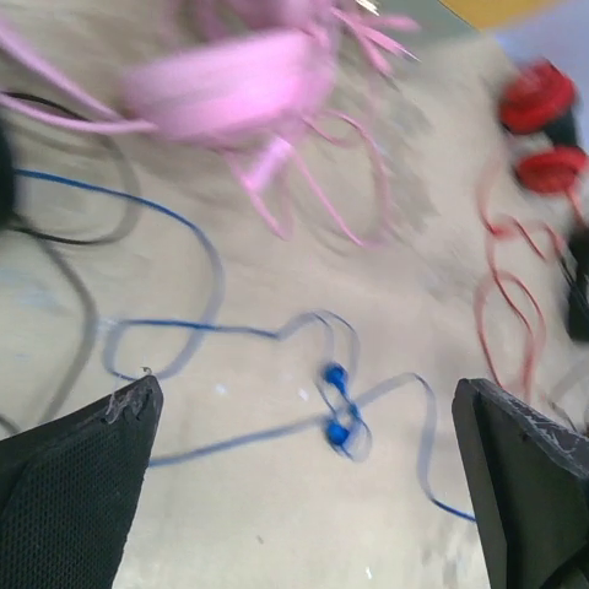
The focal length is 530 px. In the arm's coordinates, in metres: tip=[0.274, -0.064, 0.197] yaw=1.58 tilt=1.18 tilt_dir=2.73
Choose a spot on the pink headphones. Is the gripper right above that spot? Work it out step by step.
Pink headphones: pixel (239, 91)
Spot straight below the gripper: (78, 387)
Offset right in the picture: about 0.028 m
Offset up in the picture: about 0.142 m
Picture right, in the arm's axes = (cos(yaw), sin(yaw)) = (cos(1.58), sin(1.58)) = (-0.009, 1.000)
Picture up, in the arm's axes = (-sin(yaw), cos(yaw)) = (-1.000, -0.009)
Move = offset right * picture right + offset up * picture up = 0.028 * (-0.009, 1.000) + 0.142 * (-1.000, -0.009) = (-0.142, 0.027) m
New position = tip + move = (0.274, -0.064) + (-0.142, 0.027) = (0.132, -0.037) m
Length of the move = sqrt((-0.142)^2 + 0.027^2) = 0.145 m
Lined up (within 0.02 m)? 0.145 >= 0.02, so no
